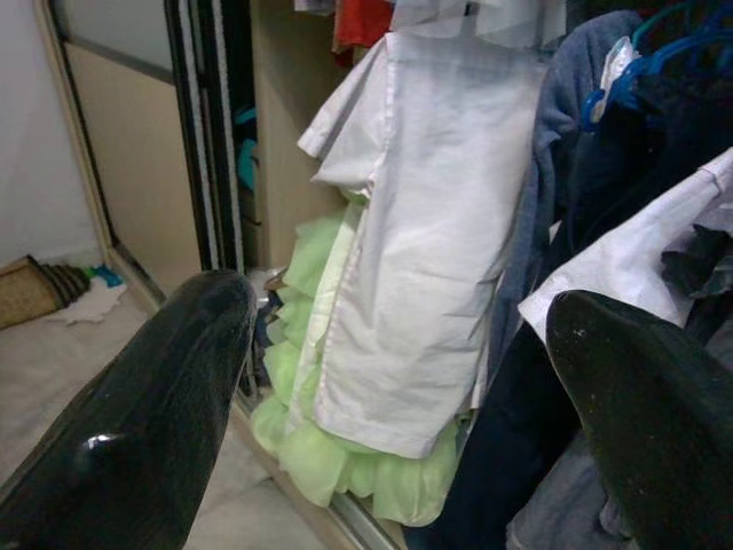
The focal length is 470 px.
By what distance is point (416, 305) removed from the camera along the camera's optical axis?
55.0 centimetres

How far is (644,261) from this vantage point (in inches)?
14.20

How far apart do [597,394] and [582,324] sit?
0.013m

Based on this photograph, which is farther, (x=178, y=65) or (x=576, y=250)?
(x=178, y=65)

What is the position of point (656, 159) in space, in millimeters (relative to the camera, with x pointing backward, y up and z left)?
(-375, 92, -229)

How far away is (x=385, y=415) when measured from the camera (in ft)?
1.868

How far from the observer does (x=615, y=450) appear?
7.9cm

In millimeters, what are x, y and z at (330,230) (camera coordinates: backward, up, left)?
(-669, 63, 57)

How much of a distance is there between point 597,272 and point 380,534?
2.014 feet

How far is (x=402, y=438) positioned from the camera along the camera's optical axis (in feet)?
1.854

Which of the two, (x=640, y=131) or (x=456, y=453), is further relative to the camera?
(x=456, y=453)

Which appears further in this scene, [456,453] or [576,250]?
[456,453]

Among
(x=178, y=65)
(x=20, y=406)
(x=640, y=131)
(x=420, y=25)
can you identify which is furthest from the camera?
(x=20, y=406)

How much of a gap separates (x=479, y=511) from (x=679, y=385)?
601 millimetres

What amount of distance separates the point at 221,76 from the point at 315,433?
1.767 ft

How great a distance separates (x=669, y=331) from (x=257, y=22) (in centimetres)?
86.1

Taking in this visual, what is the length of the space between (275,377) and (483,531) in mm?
358

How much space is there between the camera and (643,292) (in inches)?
14.27

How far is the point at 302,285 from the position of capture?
0.671 metres

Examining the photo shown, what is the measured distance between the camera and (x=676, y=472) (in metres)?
0.065

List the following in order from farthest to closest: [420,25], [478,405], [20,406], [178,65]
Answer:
[20,406] > [178,65] > [478,405] > [420,25]

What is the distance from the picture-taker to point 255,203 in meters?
0.955

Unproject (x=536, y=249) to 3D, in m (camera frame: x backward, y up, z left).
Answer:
(-0.472, 0.026, -0.167)
